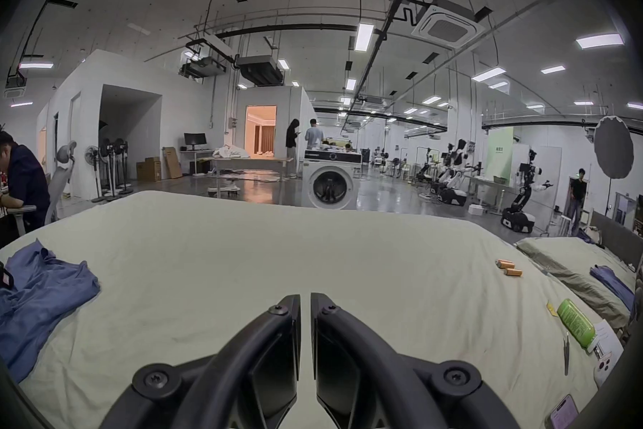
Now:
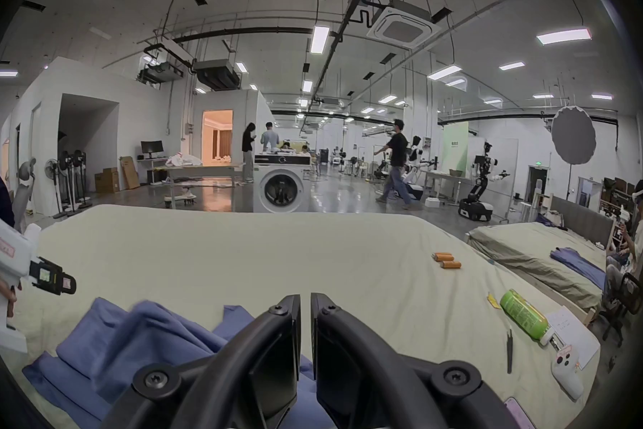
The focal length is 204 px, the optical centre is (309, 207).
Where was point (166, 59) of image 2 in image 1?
[208, 54]
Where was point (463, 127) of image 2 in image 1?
[508, 133]
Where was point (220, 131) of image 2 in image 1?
[262, 127]
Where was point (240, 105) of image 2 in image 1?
[283, 101]
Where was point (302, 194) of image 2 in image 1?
[351, 192]
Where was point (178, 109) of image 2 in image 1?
[221, 103]
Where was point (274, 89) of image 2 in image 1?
[316, 87]
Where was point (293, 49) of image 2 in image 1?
[335, 46]
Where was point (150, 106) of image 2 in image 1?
[193, 99]
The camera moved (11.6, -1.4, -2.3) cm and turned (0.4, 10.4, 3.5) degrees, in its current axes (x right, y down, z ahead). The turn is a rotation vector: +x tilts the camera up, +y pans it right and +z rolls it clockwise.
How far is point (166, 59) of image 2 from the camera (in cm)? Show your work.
In image 1: (208, 54)
Lens distortion: too large to triangulate
Estimated depth ≈ 402.9 cm
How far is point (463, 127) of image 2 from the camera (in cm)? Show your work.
In image 1: (508, 133)
Lens distortion: too large to triangulate
Estimated depth ≈ 386.1 cm
